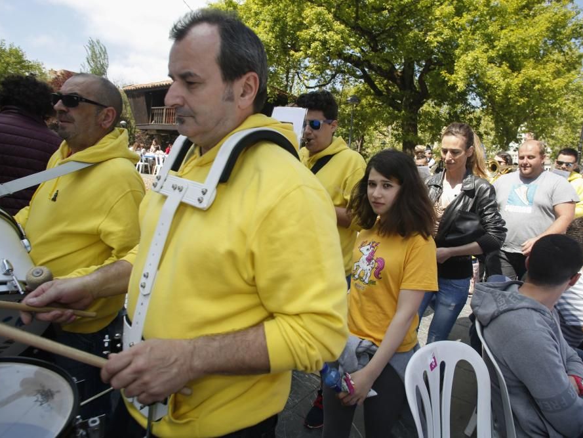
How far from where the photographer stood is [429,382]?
72.1 inches

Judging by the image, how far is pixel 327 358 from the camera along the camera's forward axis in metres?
1.03

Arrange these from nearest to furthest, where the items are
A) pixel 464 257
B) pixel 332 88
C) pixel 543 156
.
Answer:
pixel 464 257 → pixel 543 156 → pixel 332 88

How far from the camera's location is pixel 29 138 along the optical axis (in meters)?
2.54

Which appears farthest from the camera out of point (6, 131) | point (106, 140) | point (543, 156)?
point (543, 156)

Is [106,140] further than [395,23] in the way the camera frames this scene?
No

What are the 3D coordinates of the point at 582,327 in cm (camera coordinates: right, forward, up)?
(181, 230, -67)

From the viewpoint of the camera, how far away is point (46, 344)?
3.21 ft

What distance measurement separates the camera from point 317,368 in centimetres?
103

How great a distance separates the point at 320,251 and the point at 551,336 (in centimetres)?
151

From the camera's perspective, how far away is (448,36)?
49.5 feet

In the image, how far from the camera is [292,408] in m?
2.86

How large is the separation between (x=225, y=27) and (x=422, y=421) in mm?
1996

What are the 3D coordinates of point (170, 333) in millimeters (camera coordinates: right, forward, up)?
(-342, 1076, -324)

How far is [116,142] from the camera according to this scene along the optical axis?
198 cm

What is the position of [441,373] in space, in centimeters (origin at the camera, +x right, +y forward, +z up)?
(98, 245, -101)

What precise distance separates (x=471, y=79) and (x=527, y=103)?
8.28ft

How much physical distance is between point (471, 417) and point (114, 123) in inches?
123

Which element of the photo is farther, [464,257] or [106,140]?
[464,257]

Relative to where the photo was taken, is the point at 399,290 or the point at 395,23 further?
the point at 395,23

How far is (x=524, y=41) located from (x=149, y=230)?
18271mm

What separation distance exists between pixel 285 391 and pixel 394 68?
63.0 feet

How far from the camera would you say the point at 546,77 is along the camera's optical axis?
14.9 metres
